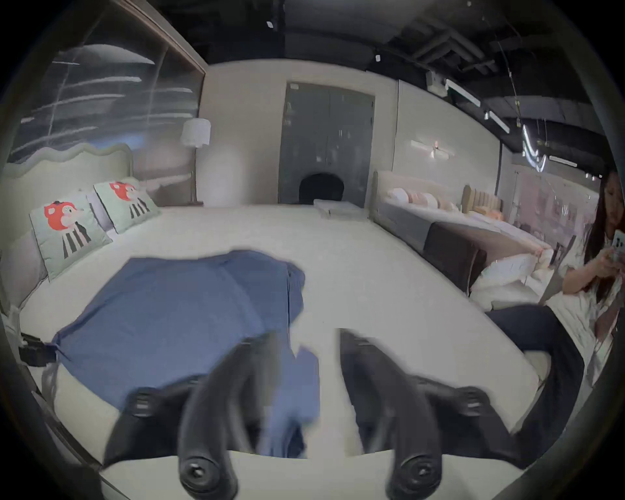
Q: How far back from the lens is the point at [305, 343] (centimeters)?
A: Close to 27 cm.
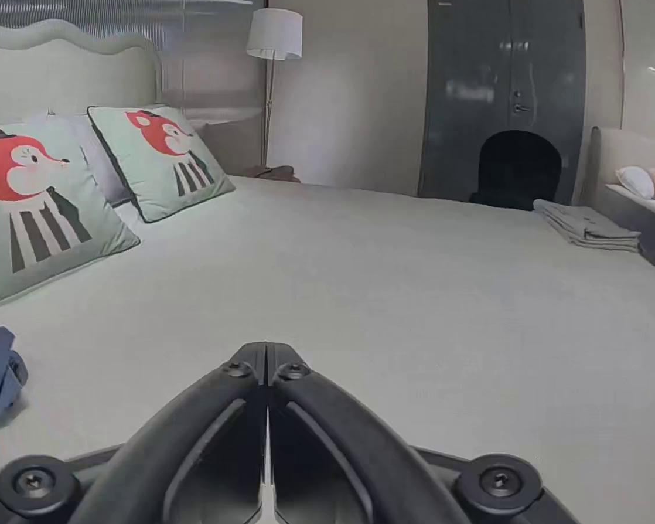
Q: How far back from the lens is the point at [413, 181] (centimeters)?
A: Close to 270 cm.
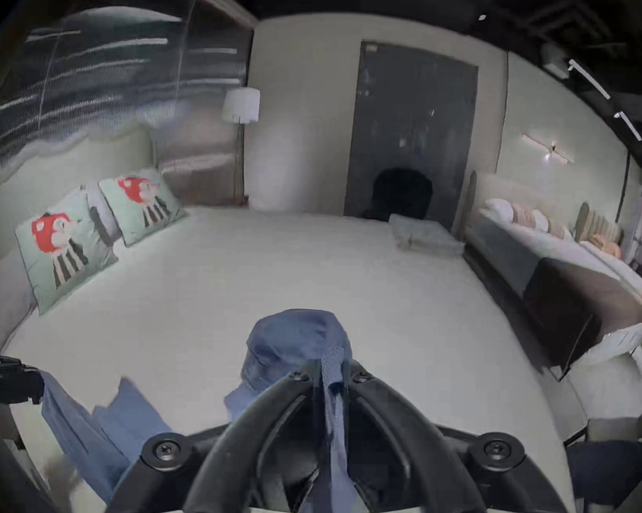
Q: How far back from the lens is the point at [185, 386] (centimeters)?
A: Close to 30 cm.
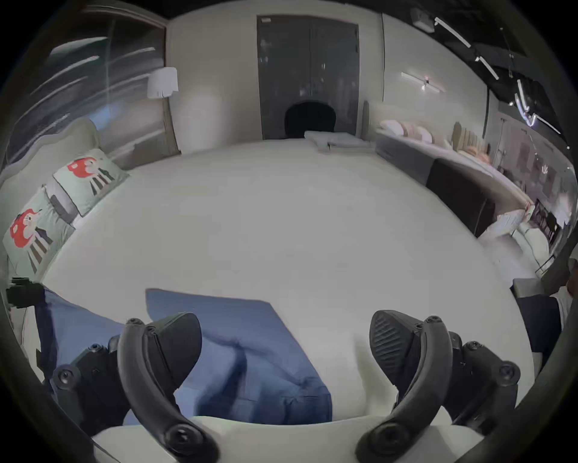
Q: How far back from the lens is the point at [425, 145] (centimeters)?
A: Close to 146 cm.
